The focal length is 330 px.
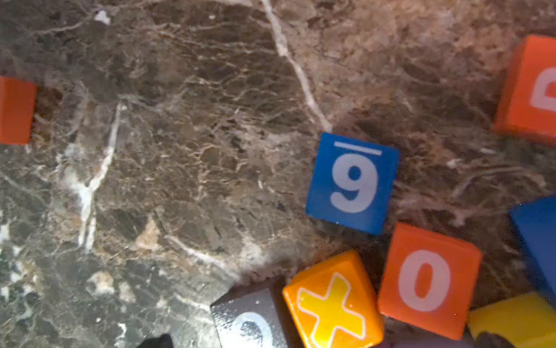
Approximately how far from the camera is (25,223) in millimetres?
195

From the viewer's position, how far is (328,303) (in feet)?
0.391

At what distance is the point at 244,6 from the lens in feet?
0.485

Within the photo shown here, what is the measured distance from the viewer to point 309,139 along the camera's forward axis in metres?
0.140

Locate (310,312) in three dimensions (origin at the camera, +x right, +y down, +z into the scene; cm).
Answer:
(1.3, 4.7, 12.2)

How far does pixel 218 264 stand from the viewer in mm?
156

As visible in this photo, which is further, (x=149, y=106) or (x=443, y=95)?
(x=149, y=106)

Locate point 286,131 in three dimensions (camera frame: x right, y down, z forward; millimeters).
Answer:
(5, -17, 143)

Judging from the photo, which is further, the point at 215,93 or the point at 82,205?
the point at 82,205

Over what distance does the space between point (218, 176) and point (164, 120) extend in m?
0.037

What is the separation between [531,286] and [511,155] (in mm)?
45

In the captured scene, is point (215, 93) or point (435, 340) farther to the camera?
point (215, 93)

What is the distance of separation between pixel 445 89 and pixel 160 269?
14.6 centimetres

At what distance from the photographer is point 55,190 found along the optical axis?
0.615 ft

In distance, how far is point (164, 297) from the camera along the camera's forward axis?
0.547 feet

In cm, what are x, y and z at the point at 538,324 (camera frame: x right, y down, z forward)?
(7.8, 4.2, 9.2)

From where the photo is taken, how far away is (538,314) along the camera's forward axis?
0.318ft

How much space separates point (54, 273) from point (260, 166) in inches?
4.95

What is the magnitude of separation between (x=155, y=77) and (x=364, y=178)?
0.359 ft

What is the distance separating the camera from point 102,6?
174mm

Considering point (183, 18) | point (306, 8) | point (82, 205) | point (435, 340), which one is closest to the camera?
point (435, 340)

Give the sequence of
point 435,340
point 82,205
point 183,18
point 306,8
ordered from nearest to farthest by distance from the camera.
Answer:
1. point 435,340
2. point 306,8
3. point 183,18
4. point 82,205

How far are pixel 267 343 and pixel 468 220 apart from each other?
0.292 feet
